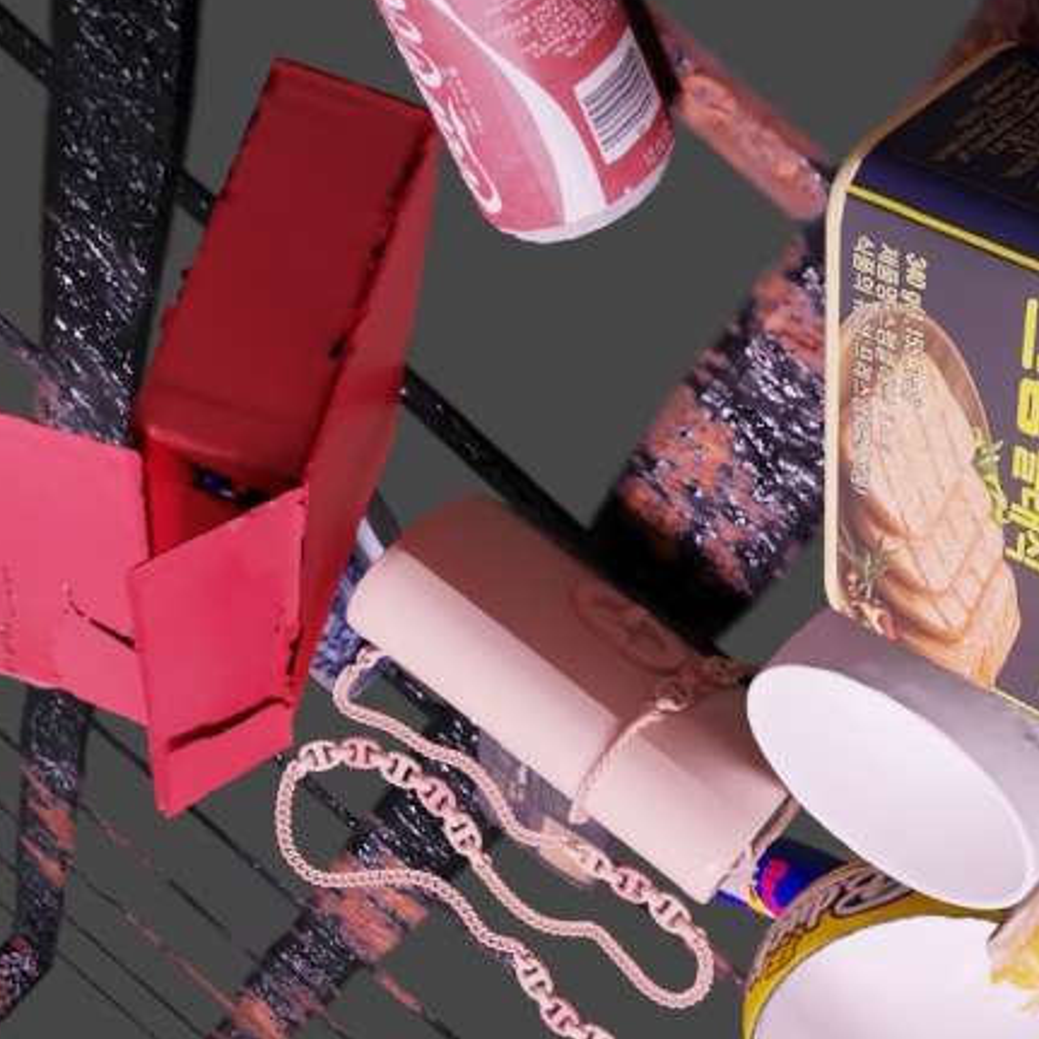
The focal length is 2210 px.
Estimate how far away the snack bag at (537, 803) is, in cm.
97.3
